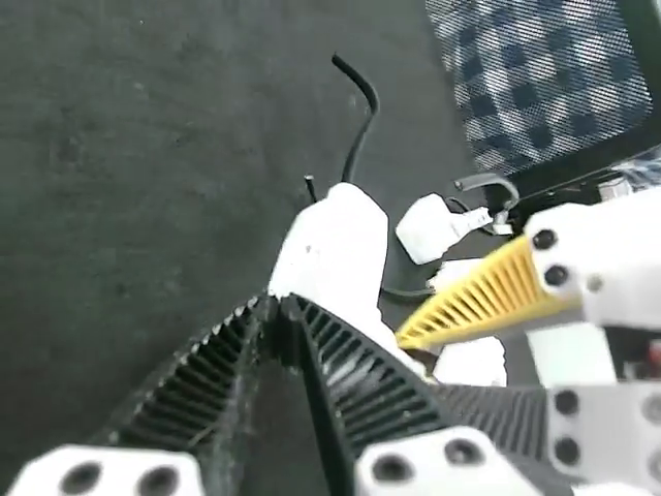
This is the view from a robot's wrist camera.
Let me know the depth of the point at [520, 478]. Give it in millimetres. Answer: 74
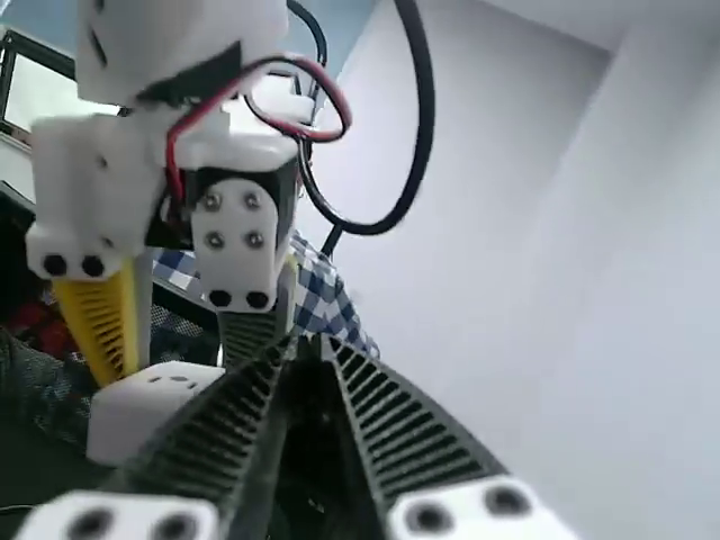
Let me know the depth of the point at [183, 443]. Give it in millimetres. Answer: 89
